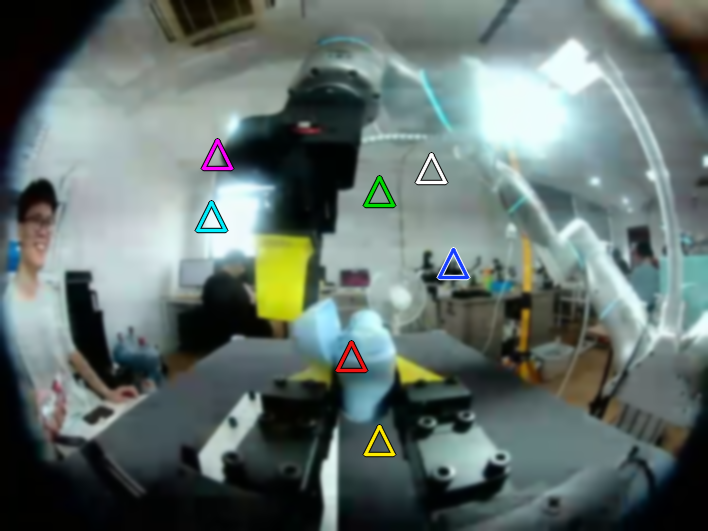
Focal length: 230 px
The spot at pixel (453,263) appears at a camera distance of 1.78 meters.
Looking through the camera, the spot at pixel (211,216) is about 2.68 meters away.
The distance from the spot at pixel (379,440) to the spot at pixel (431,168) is 3.12 meters.
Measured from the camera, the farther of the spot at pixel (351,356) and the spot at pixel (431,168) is the spot at pixel (431,168).
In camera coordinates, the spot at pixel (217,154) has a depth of 2.28 meters.
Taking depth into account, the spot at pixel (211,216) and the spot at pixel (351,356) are 3.45 meters apart.
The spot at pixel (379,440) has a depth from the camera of 0.22 meters.
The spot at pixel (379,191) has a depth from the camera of 2.77 meters.
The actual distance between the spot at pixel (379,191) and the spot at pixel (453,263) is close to 1.45 meters.
